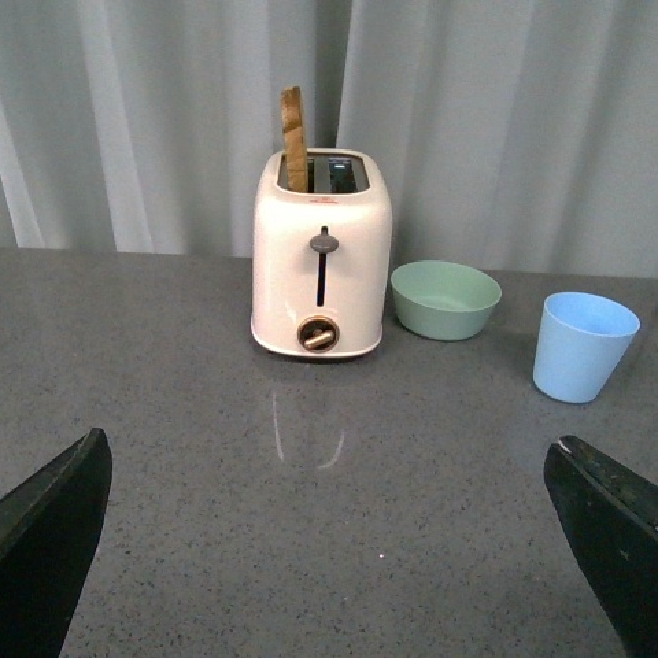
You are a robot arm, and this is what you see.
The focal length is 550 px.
the blue cup camera range - 48.8cm.
real length of the blue cup - 10.5cm.
